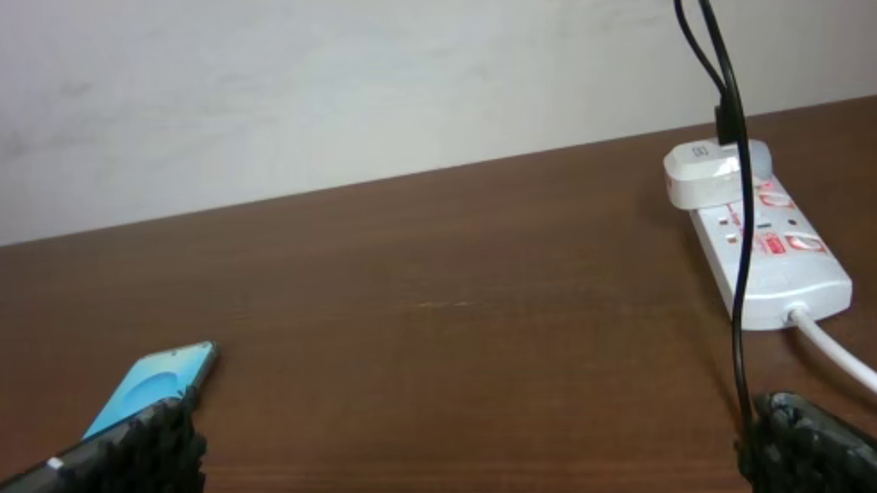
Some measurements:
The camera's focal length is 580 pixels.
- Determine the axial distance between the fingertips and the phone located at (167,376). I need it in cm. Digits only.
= 25.7
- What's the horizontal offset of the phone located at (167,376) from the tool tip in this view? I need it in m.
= left 0.224
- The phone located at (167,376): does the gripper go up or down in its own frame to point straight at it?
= down
